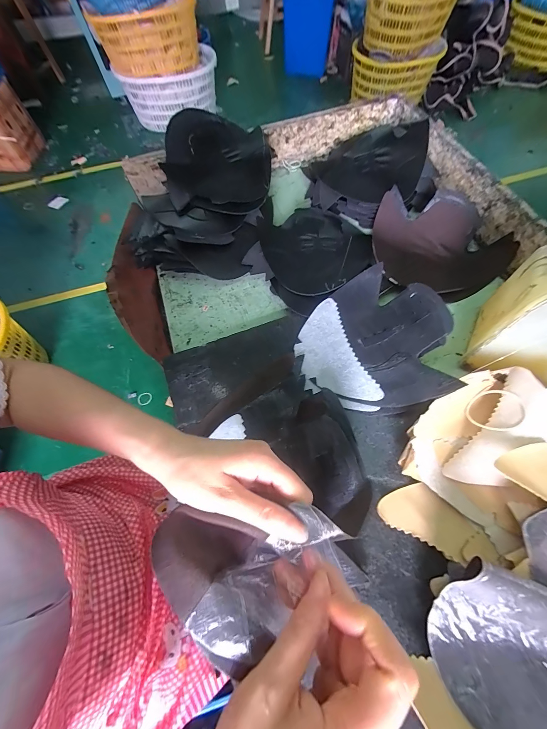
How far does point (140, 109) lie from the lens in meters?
1.953

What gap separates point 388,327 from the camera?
36.6 cm

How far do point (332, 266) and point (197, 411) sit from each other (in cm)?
28.9

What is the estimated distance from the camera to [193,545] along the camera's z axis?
194 millimetres

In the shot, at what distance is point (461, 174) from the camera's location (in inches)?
18.25

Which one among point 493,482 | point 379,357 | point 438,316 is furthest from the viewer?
point 379,357

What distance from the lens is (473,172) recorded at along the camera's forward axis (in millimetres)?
446

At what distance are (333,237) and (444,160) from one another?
251mm

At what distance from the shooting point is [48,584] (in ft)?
0.728

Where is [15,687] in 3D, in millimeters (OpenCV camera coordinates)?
(-157, 197, 172)

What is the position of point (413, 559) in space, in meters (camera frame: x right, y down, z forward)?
(0.138, 0.191, 0.278)

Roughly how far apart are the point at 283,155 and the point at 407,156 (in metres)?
0.231

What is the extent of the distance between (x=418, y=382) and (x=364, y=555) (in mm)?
188

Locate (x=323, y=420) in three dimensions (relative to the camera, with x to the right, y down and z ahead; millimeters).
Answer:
(51, 57, 289)

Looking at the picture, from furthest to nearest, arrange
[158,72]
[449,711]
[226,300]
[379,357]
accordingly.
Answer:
[158,72] > [226,300] > [379,357] > [449,711]

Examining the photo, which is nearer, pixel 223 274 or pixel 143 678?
pixel 143 678

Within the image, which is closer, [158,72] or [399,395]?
[399,395]

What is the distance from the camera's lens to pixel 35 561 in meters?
0.219

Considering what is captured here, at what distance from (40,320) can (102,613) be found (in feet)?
4.930

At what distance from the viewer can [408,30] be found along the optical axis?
5.286ft

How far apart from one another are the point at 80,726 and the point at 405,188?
78.3cm

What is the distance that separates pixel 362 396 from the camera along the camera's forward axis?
1.122 feet

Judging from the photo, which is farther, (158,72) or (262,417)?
(158,72)
